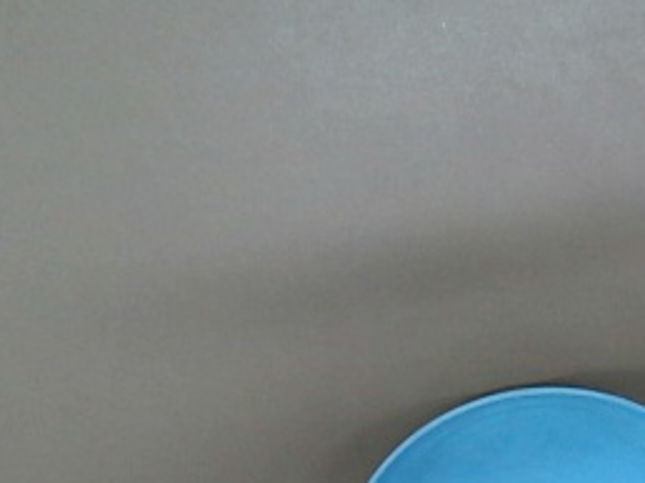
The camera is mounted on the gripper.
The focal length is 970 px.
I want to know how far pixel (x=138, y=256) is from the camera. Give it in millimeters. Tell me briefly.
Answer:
Seen from the camera, pixel (x=138, y=256) lies at a depth of 475 mm.
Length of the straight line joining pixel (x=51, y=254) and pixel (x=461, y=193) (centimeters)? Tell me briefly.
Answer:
A straight line from pixel (x=51, y=254) to pixel (x=461, y=193) would be 19.3 cm long.
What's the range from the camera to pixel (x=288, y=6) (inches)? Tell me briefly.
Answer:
Pixel (x=288, y=6) is at a depth of 17.7 in.
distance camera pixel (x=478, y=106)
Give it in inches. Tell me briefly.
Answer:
The z-distance from the camera to pixel (x=478, y=106) is 17.3 in.
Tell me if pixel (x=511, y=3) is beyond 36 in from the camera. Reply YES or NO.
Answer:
NO
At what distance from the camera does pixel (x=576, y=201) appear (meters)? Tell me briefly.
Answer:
The depth of pixel (x=576, y=201) is 0.435 m.
